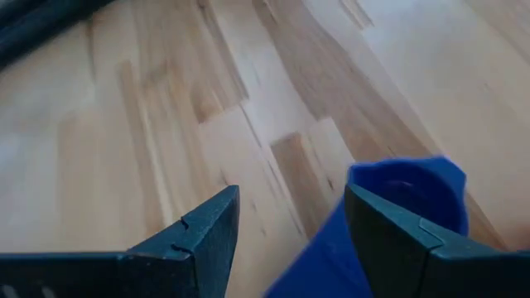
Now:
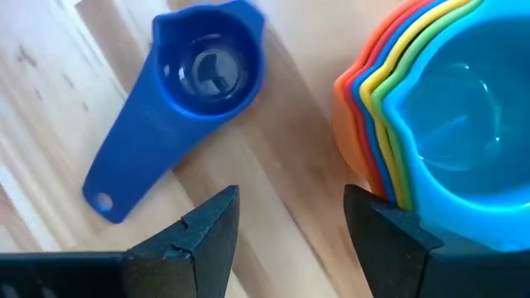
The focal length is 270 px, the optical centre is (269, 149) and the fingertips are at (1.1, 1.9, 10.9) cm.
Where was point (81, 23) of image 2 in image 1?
[274, 161]
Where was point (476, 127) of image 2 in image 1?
out of view
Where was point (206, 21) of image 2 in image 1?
[401, 172]
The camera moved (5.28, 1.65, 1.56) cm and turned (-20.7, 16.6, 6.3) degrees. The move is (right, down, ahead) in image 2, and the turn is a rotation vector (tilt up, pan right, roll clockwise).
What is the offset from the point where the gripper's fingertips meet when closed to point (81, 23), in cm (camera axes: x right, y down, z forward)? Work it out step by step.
Same point in image 1: (274, 161)
Lens distortion: small
With the camera's turn undone = (274, 161) rotated by (20.7, -16.6, -6.3) degrees = (187, 62)
Parallax in x = 187 - 81 = 106 px
Pixels from centre = 187 - 269 = -82 px
Depth = (focal length · move right - pixels from centre · move ahead) / parallax = (270 · 5.28 - (-82) · 1.56) / 106 = (1425.6 - (-127.92)) / 106 = 1553.52 / 106 = 14.7 cm
Right of the camera ≈ -10.4 cm
Down from the camera ≈ -7.0 cm
Offset = (right, down, depth) - fingertips = (-10.4, -7.0, 14.7) - (1.1, 1.9, 10.9) = (-11.5, -8.9, 3.8) cm
Would closing now pinch that exact spot? no
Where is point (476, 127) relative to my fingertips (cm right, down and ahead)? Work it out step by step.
Same point in image 1: out of view, so can't triangulate
Depth ≈ 12.1 cm
Right of the camera = (x - centre x) · depth / focal length = (476 - 269) · 12.1 / 270 = 9.3 cm
Down from the camera = (y - centre y) · depth / focal length = (127 - 149) · 12.1 / 270 = -1.0 cm
Offset = (right, down, depth) - fingertips = (9.3, -1.0, 12.1) - (1.1, 1.9, 10.9) = (8.2, -2.9, 1.2) cm
Would closing now pinch that exact spot? no
